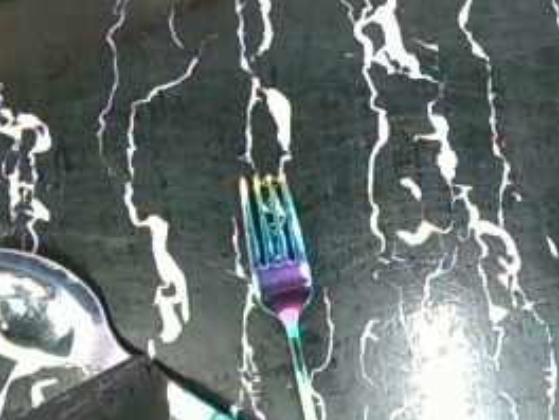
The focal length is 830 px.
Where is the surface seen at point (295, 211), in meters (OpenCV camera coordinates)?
(0.007, 0.001, 0.357)

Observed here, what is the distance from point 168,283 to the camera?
356mm

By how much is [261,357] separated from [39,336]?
0.087 metres

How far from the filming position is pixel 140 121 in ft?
1.187

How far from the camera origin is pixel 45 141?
14.20 inches

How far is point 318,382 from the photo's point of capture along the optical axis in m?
0.353

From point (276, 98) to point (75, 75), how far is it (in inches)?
3.23

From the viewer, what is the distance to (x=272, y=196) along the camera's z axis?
1.176 ft

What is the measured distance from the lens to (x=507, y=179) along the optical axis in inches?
14.20

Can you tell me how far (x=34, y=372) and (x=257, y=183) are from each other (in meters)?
0.119

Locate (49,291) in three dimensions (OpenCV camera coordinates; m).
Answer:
(-0.086, 0.032, 0.332)

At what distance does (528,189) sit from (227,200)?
13.2 centimetres

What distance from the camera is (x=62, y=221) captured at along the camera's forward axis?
14.10 inches

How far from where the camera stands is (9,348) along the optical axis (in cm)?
33.6

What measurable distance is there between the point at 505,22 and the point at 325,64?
8.4 centimetres

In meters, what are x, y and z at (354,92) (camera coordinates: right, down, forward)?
(0.033, -0.051, 0.364)

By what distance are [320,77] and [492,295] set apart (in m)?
0.121

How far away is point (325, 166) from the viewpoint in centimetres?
36.1
